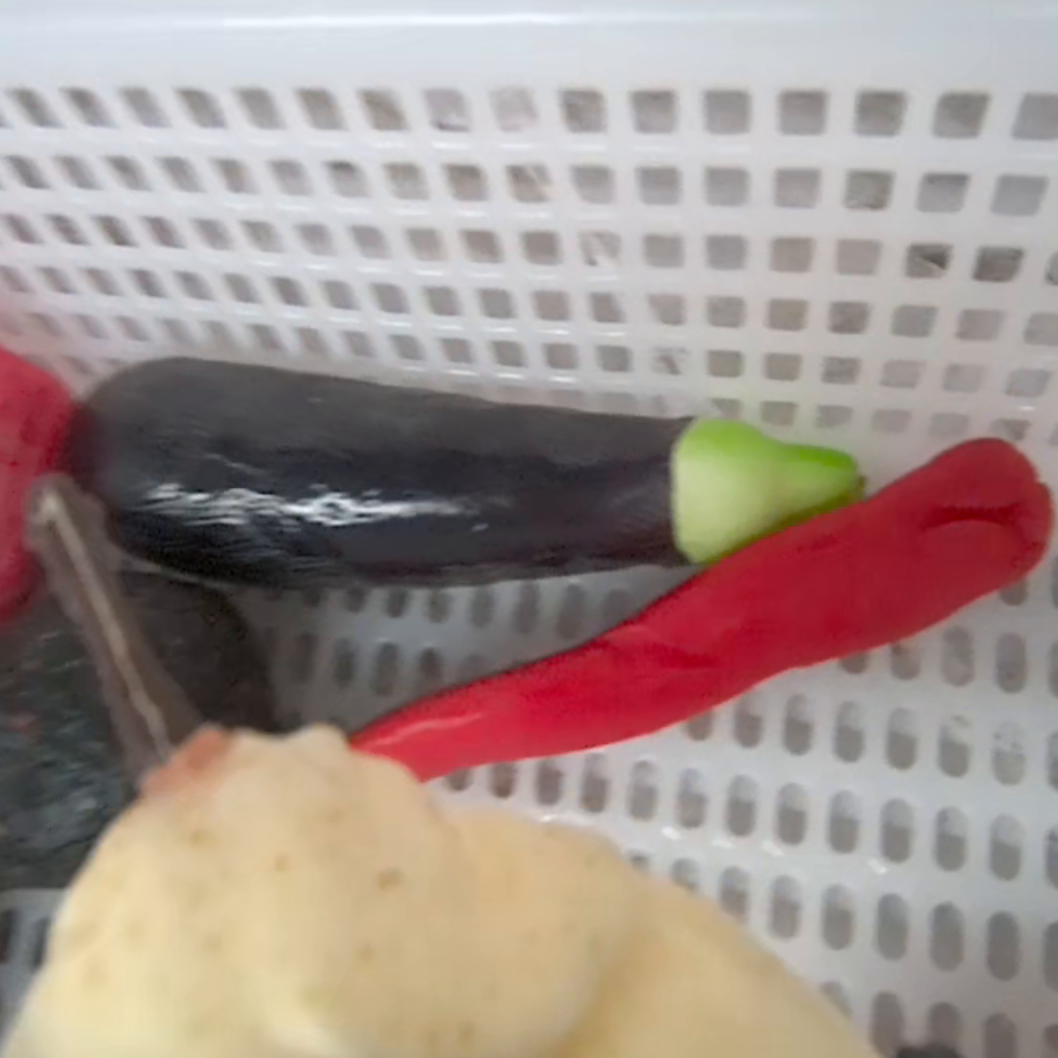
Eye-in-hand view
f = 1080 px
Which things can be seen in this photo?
A dark eggplant, a long red pepper, a lumpy pale yellow object, part of another red item and a dark item with a stem-like piece are seen in a white perforated basket.
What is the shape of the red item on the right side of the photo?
It is long and slightly curved, tapering toward its lower left end.
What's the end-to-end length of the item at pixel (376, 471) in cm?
14.4 cm
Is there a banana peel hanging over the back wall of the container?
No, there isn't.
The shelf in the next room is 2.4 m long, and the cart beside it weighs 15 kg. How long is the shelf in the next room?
2.4 m
